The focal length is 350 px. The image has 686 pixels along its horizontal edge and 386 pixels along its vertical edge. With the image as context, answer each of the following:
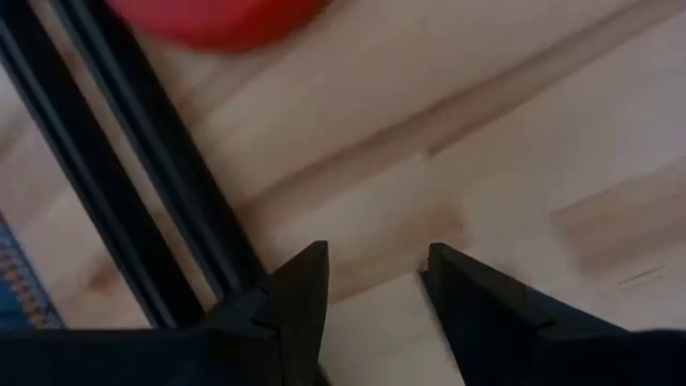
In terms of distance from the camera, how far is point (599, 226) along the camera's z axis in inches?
5.13

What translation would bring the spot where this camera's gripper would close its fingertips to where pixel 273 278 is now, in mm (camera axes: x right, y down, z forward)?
(-26, -1, -31)

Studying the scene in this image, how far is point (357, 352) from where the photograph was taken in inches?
6.97

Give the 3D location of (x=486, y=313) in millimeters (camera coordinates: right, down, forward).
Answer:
(29, 24, 72)

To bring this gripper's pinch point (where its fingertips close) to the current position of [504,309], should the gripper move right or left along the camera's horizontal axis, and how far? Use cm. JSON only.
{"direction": "right", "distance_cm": 2.0}

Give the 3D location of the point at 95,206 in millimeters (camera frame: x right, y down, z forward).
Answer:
(-138, 5, 190)

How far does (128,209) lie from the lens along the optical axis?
0.622ft

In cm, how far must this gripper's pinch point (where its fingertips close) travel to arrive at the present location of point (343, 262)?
6.2

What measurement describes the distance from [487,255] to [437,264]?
6.0 centimetres

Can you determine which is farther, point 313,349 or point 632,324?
point 632,324

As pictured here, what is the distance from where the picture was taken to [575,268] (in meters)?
0.136

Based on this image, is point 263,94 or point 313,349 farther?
point 263,94

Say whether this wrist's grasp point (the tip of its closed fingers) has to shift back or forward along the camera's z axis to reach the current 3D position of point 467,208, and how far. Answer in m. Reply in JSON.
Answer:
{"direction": "forward", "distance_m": 0.035}

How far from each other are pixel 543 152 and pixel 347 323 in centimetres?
11.8

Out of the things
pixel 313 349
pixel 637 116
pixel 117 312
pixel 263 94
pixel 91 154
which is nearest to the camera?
pixel 313 349

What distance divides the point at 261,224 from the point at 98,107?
11.2 centimetres

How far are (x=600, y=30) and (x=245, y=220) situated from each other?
16.9cm

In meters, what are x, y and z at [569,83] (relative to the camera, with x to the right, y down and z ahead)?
(0.081, -0.041, 0.124)

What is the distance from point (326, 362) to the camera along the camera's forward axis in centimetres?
18.4

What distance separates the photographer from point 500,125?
5.29 inches

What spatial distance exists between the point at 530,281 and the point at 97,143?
22.7cm

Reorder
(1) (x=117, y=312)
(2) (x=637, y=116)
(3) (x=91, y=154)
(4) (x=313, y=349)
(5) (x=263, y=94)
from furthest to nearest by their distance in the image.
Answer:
(1) (x=117, y=312), (3) (x=91, y=154), (5) (x=263, y=94), (2) (x=637, y=116), (4) (x=313, y=349)

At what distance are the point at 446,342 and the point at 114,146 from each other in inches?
7.96

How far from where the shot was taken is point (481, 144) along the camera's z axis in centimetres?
13.8

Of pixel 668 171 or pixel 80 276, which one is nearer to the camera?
pixel 668 171

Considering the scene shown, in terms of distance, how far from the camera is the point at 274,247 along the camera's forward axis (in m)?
0.180

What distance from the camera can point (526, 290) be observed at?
7.2 cm
